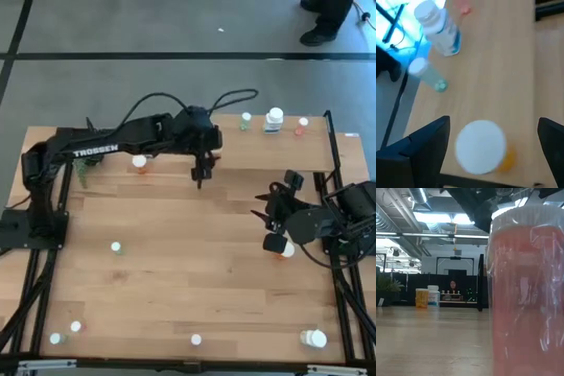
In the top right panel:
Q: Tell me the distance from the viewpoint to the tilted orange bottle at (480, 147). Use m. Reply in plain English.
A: The tilted orange bottle at (480, 147) lies at roughly 0.142 m from the camera.
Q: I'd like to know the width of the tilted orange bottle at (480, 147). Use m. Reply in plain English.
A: Measured across, the tilted orange bottle at (480, 147) comes to 0.045 m.
